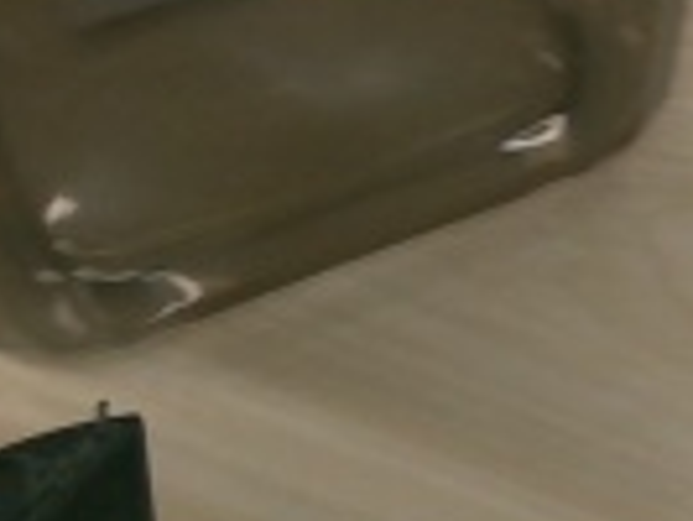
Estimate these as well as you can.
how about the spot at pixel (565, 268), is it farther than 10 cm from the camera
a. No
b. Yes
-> b.
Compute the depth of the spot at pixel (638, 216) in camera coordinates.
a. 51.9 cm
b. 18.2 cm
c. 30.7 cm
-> b.
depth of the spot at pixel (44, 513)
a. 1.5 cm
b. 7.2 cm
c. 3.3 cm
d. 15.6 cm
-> b.
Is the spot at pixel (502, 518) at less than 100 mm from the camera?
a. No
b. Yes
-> a.
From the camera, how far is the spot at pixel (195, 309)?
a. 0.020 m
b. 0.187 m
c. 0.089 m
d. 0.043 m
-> b.
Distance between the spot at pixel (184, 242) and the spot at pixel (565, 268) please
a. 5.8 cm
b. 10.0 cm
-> a.
